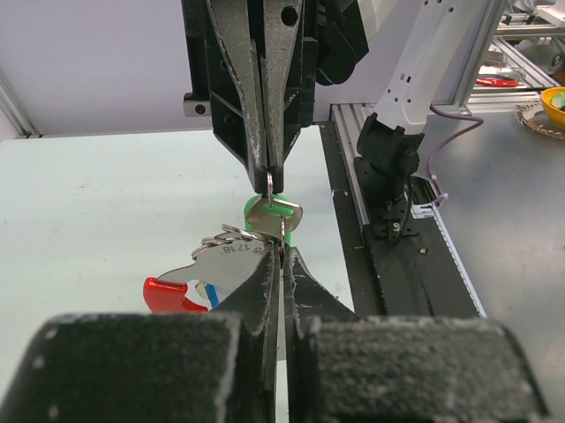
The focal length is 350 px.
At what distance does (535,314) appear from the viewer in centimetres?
44.2

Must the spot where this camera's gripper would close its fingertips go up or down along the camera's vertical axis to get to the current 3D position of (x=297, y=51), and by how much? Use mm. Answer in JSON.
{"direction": "up", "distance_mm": 99}

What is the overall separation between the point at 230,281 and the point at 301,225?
0.397 meters

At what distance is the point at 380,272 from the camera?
0.492 meters

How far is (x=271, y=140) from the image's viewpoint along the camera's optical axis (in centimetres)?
14.7

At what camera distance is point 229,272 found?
0.169 metres

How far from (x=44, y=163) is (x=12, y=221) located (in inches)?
6.34

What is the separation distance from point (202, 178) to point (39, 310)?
326mm

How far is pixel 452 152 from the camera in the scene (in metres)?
0.681

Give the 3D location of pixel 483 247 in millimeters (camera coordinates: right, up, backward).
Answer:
(300, -50, -518)

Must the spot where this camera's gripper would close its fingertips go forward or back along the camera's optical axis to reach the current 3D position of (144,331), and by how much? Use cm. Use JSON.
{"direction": "back", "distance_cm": 11.6}

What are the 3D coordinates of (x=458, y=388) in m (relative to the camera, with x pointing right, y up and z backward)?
(0.015, -0.016, -0.030)

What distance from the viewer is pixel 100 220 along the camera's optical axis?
583mm

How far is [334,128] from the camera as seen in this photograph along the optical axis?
77.1cm

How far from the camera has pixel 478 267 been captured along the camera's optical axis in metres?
0.494

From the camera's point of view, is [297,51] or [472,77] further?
[472,77]

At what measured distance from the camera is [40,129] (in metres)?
0.826

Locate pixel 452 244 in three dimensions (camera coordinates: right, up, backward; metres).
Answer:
(0.254, -0.046, -0.523)

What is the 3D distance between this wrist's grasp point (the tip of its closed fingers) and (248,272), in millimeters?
27

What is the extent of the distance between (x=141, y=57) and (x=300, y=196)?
1.494 feet

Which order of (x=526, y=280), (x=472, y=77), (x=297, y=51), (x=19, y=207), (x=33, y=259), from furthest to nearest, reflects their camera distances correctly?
(x=472, y=77), (x=19, y=207), (x=33, y=259), (x=526, y=280), (x=297, y=51)

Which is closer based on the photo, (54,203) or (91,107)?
(54,203)

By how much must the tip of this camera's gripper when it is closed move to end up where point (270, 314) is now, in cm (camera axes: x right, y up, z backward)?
(-0.2, -0.6, 6.8)

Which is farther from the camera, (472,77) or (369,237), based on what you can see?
(472,77)

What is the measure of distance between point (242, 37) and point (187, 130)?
721mm

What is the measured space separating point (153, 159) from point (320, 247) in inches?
15.56

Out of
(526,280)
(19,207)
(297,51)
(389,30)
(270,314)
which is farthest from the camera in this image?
(389,30)
